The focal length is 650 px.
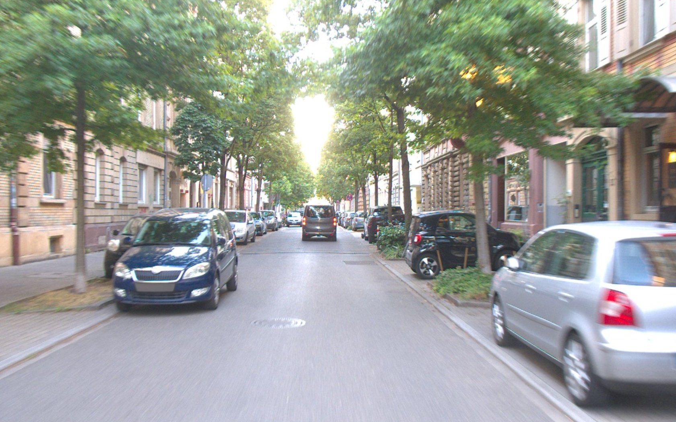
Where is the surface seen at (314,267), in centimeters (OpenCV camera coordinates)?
(-68, 155, 1862)

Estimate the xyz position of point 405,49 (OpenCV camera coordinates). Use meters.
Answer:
(1.05, -2.39, 10.11)

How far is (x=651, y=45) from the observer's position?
43.6ft

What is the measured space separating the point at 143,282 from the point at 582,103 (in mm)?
7364

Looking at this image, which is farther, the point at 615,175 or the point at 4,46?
the point at 615,175

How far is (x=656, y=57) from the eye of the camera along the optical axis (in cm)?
1328

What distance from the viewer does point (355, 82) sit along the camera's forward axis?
42.3 feet

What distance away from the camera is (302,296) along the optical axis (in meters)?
12.4

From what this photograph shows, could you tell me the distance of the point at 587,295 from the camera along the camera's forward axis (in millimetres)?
5283

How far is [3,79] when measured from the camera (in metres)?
10.2

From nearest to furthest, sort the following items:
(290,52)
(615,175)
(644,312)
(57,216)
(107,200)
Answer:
(644,312)
(290,52)
(615,175)
(57,216)
(107,200)

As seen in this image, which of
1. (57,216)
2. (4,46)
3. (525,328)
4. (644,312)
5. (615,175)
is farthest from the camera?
(57,216)

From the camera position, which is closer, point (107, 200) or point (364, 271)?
point (364, 271)

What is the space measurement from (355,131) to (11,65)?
3014 cm

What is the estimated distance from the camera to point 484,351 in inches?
298

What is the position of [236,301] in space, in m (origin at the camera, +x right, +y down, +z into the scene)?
(-1.81, 1.55, 11.63)

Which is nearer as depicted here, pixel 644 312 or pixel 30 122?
pixel 644 312

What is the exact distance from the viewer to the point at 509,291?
292 inches

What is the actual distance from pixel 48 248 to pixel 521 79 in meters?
14.9

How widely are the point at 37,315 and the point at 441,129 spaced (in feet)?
28.0

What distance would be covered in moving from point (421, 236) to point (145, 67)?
23.7 ft

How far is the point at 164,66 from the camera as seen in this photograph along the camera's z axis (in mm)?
11233

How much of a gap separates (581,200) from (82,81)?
488 inches
